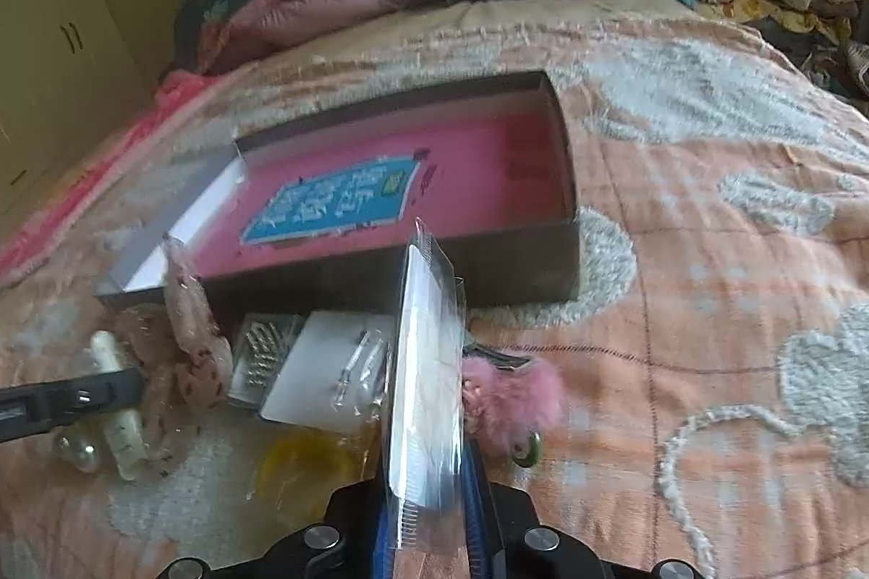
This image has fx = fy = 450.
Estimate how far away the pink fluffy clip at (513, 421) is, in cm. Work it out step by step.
Physical size ≈ 2.7 cm
Edge pixels: (513, 370), (513, 452)
Size in pixels = 452 − 370 = 82 px
Depth = focal length × physical size ÷ size in pixels = 450 × 2.7 ÷ 82 = 14.8 cm
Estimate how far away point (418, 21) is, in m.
0.84
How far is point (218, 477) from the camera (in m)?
0.18
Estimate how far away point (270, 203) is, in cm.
32.4
